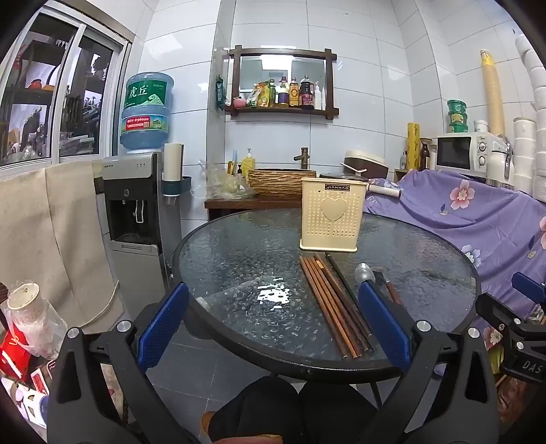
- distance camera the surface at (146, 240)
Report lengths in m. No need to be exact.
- Close to 0.85 meters.
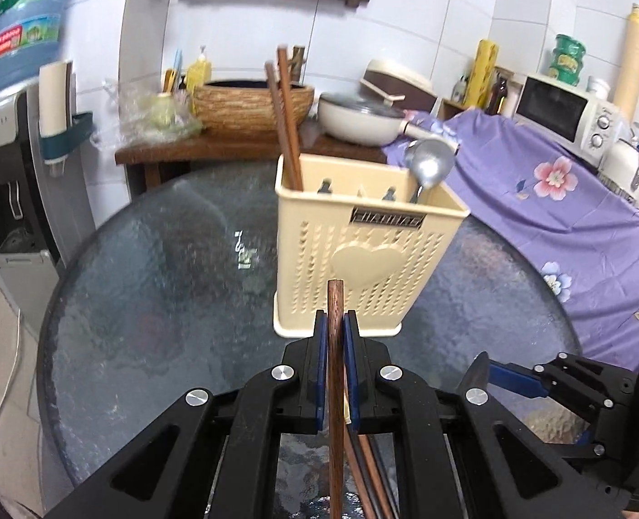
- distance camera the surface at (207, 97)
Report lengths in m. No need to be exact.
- Close to 0.61 meters.
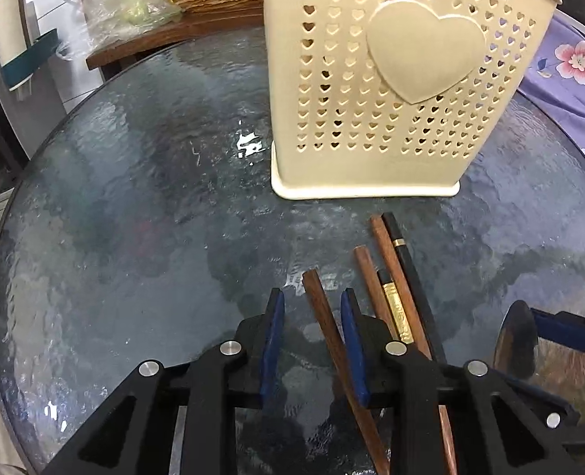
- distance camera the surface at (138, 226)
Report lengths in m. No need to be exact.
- Close to 0.16 meters.
